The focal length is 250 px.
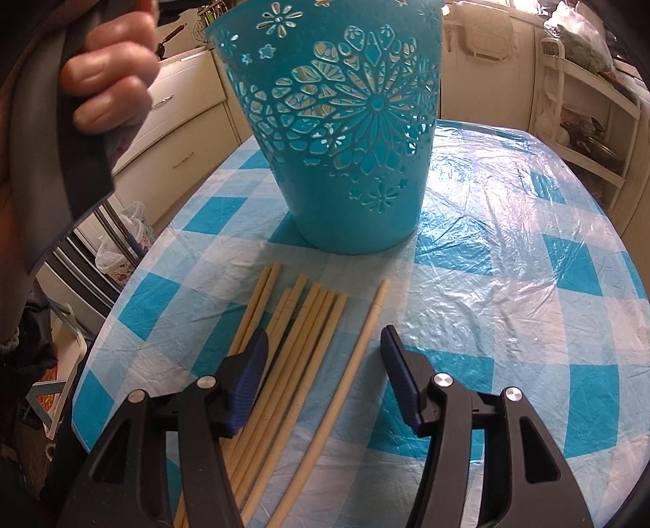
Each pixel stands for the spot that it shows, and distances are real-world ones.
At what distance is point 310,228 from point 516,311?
142 mm

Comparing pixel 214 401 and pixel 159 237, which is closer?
pixel 214 401

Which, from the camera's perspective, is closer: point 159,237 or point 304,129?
point 304,129

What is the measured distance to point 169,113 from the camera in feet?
2.618

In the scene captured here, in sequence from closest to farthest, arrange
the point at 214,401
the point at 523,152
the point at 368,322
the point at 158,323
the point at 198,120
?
the point at 214,401 → the point at 368,322 → the point at 158,323 → the point at 523,152 → the point at 198,120

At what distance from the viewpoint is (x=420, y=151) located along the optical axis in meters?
0.116

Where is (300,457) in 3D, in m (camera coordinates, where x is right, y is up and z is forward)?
(-0.011, -0.085, 0.092)

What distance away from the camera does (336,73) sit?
0.074m

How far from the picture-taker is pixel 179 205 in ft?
3.602

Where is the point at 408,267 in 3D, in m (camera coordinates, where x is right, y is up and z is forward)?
(0.053, 0.003, 0.153)

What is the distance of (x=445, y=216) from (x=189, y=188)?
1.296 meters

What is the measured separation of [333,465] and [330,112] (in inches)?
6.03

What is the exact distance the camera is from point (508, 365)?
9.8 centimetres

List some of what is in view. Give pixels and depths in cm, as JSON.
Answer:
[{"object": "teal cut-out basket", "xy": [345, 134], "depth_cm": 9.8}]

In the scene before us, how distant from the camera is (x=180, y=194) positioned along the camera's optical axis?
1074 millimetres

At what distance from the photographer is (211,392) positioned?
7.0 centimetres

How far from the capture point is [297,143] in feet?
0.346

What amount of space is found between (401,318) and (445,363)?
0.035 m
